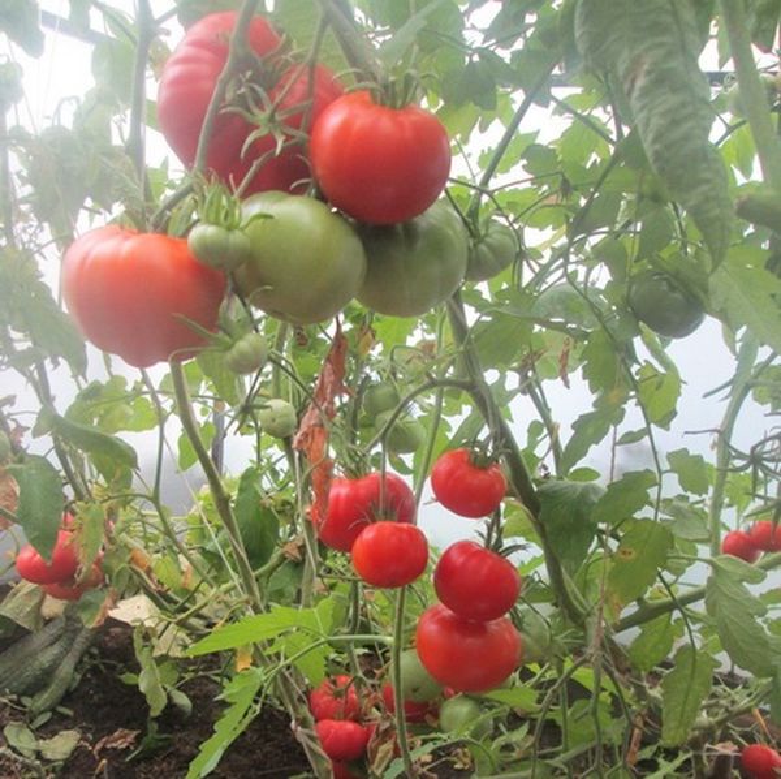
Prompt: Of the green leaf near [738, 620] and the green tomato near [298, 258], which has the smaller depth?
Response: It's the green tomato.

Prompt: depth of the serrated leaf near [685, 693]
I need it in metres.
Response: The serrated leaf near [685, 693] sits about 0.884 m away.

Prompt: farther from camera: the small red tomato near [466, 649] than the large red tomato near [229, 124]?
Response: Yes

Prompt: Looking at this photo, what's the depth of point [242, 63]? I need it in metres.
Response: Looks like 0.570 m.

